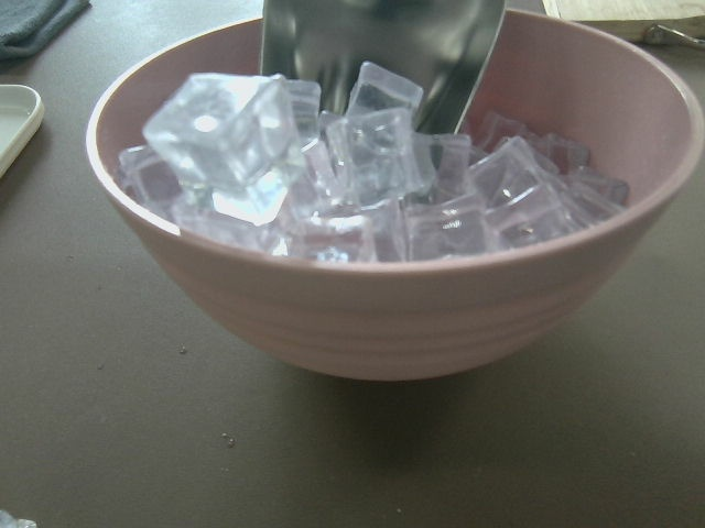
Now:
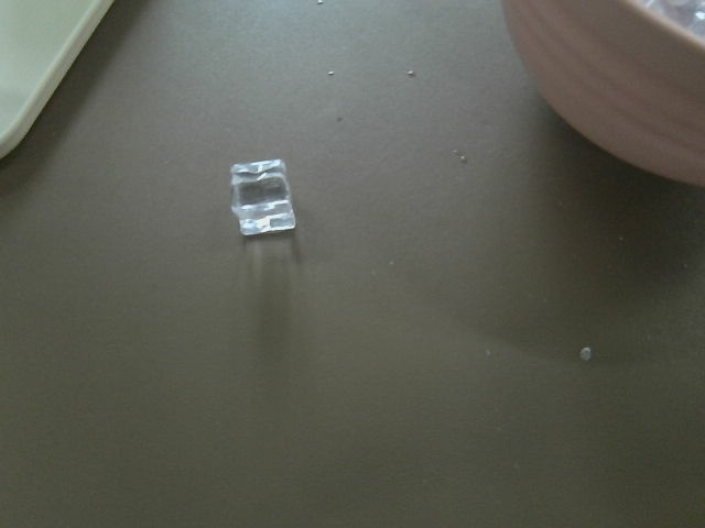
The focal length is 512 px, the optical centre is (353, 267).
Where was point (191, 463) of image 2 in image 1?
out of view
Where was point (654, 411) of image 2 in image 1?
out of view
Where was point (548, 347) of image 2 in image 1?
out of view
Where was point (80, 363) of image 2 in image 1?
out of view
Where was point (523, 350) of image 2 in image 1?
out of view
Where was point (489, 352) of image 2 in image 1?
out of view
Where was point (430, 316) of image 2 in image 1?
out of view
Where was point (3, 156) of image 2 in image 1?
out of view
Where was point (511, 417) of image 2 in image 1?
out of view
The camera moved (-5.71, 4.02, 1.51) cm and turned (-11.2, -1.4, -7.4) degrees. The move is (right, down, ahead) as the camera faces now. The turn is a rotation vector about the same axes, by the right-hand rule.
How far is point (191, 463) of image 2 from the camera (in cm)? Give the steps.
Match in image 1: out of view, so can't triangulate
Depth ≈ 17.2 cm
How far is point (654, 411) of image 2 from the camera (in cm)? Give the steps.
Match in image 1: out of view, so can't triangulate
Depth ≈ 17.6 cm
